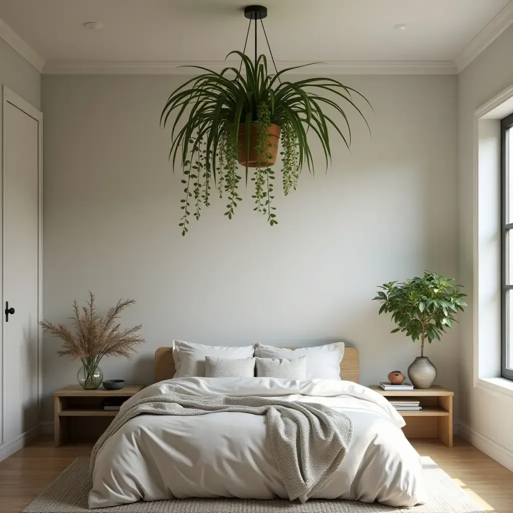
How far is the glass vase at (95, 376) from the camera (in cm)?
506.6
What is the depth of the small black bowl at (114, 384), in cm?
500.0
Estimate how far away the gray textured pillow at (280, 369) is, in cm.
477.0
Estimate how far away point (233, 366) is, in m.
4.762
